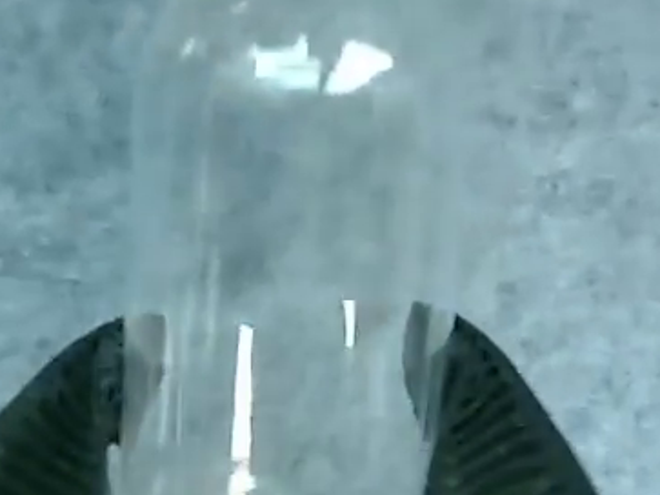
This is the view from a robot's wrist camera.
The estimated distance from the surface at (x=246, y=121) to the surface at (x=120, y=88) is 22mm.
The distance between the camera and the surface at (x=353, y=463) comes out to 146mm.
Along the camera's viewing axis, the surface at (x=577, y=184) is 144mm out.
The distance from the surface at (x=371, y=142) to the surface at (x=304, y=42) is 19mm.
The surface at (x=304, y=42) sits 123mm from the camera.
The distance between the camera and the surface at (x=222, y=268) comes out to 133mm.
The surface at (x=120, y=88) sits 130mm from the camera.
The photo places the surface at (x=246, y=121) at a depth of 126mm.
